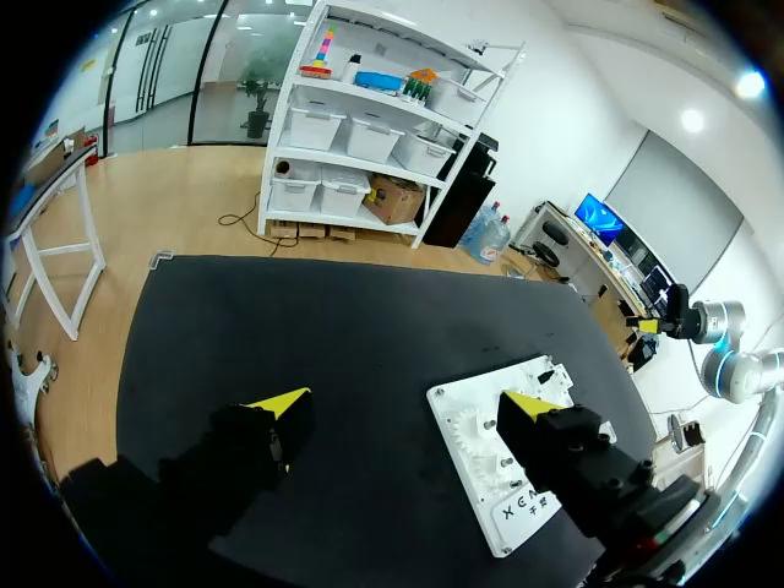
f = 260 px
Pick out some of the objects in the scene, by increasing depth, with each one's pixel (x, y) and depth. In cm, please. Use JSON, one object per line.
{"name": "white gear board", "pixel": [461, 395], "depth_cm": 31.4}
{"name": "white metal shelf", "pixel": [335, 86], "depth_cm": 92.1}
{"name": "white plastic bin", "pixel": [314, 125], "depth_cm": 105.8}
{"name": "white plastic bin", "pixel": [447, 97], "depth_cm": 108.4}
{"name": "white plastic bin", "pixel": [371, 139], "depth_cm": 118.1}
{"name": "white metal shelf", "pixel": [337, 154], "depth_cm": 120.7}
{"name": "white plastic bin", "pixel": [294, 192], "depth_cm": 130.2}
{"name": "white plastic bin", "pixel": [424, 156], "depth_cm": 133.6}
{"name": "white plastic bin", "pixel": [344, 189], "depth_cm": 139.1}
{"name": "cardboard box", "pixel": [282, 229], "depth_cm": 139.7}
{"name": "cardboard box", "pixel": [305, 229], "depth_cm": 146.5}
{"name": "cardboard box", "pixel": [393, 200], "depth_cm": 154.6}
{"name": "cardboard box", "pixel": [342, 233], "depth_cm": 157.2}
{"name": "white metal shelf", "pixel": [364, 219], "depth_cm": 160.2}
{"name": "black headrest", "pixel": [550, 228], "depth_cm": 202.7}
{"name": "computer monitor", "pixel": [592, 212], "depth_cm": 233.8}
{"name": "white desk", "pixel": [582, 261], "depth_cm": 253.0}

